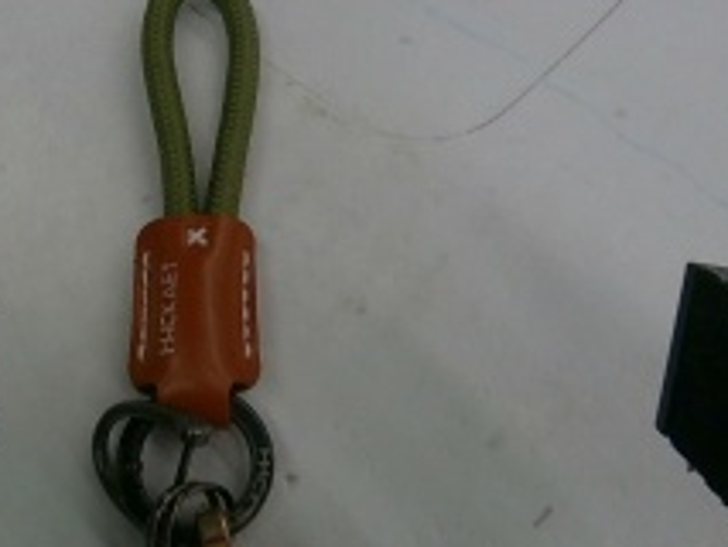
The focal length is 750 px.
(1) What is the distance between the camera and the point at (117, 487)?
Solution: 125 mm
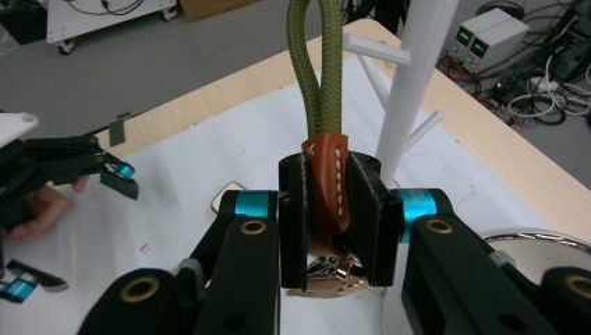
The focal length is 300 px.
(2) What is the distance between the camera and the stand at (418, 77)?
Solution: 165 mm
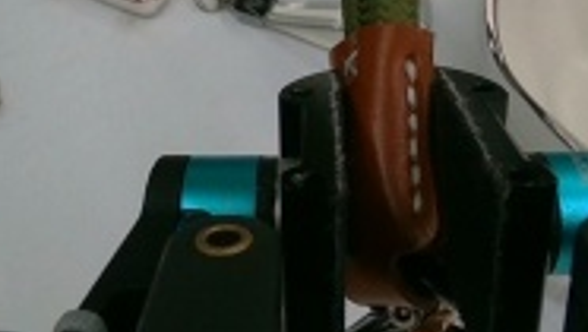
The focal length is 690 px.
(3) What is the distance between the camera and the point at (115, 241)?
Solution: 268 mm
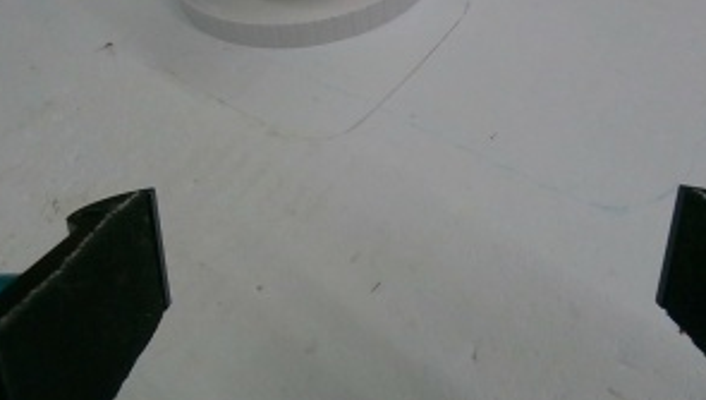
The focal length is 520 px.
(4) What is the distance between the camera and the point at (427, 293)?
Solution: 191 mm
